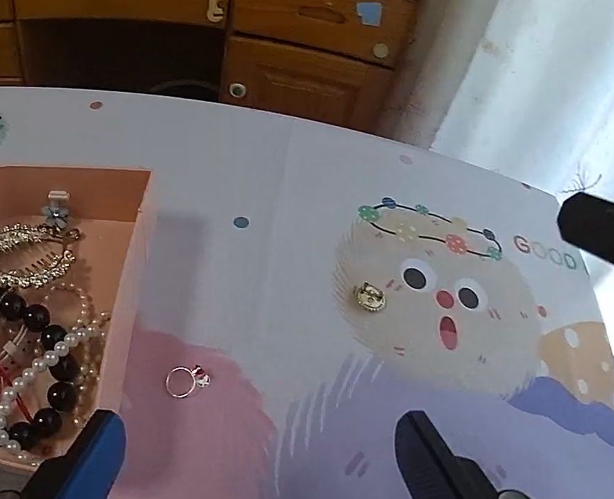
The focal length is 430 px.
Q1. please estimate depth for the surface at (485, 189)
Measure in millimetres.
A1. The surface at (485, 189) sits 406 millimeters from the camera.

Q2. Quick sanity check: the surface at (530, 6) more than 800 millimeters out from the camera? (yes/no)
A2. No

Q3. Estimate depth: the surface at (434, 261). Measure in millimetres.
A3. From where the picture was taken, the surface at (434, 261) is about 323 millimeters away.

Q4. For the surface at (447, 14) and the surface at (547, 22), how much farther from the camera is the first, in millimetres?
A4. In this image, the surface at (447, 14) is behind the surface at (547, 22) by roughly 225 millimeters.

